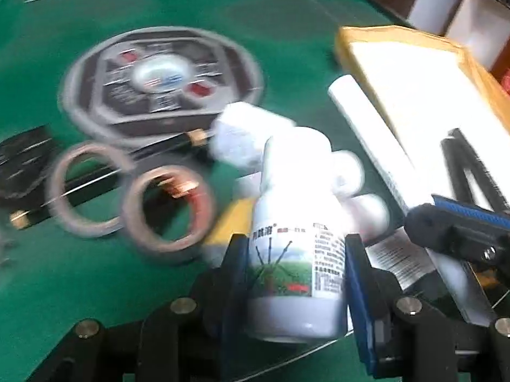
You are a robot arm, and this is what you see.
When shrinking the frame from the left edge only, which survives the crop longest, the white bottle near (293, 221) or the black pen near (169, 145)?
the white bottle
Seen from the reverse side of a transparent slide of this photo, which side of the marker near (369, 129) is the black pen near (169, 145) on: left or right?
right
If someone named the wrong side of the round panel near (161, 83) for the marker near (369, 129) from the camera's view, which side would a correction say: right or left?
right
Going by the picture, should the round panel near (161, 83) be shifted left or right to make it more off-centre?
left
